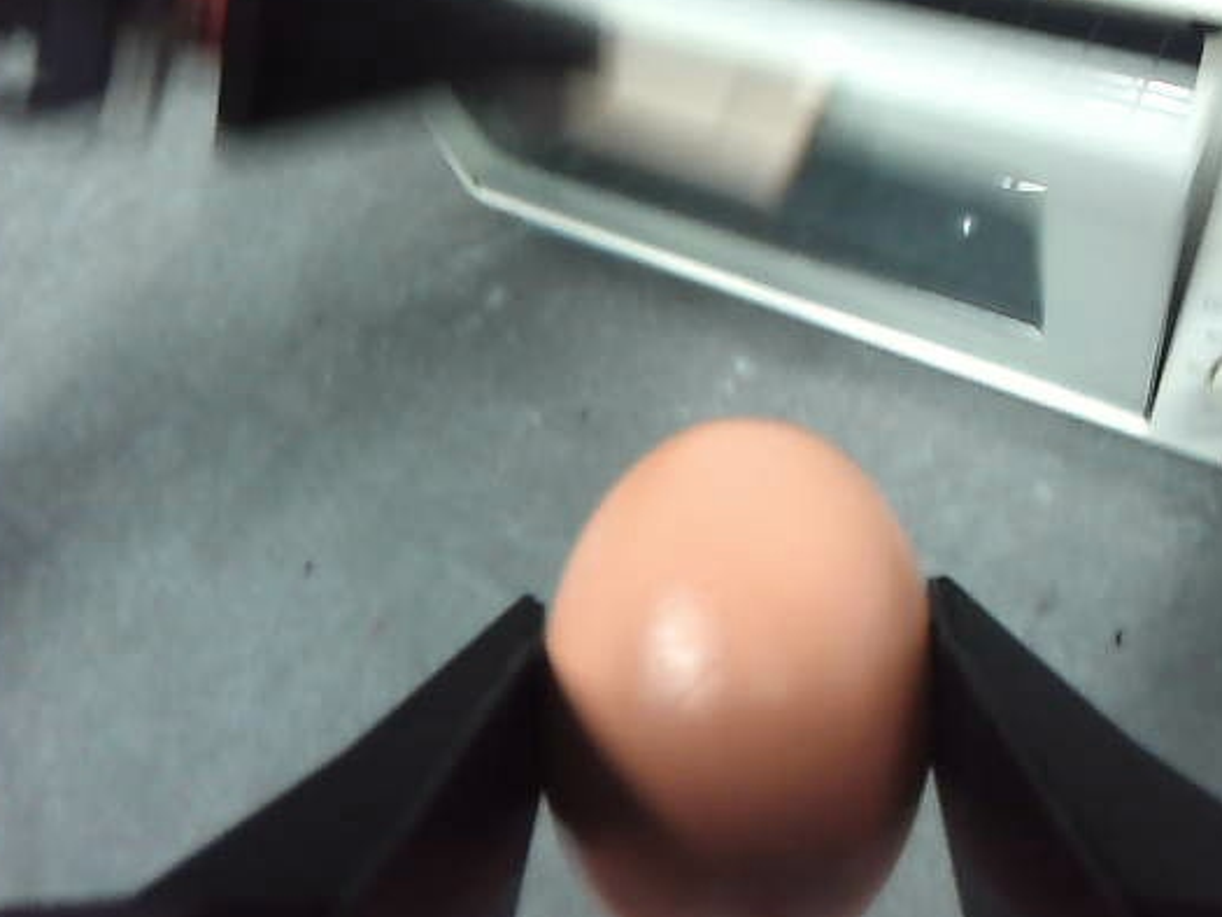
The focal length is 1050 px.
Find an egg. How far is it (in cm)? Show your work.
Position in the image: (741, 617)
Edge pixels: (552, 674), (925, 674)
Size in the image = 925 - 552 = 373 px
True size ≈ 3.6 cm
Distance = focal length · true size / size in the image = 1050 · 3.6 / 373 = 10.1 cm
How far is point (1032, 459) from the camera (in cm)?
37.9
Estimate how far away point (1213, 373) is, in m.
0.30
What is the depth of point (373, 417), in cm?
44.7
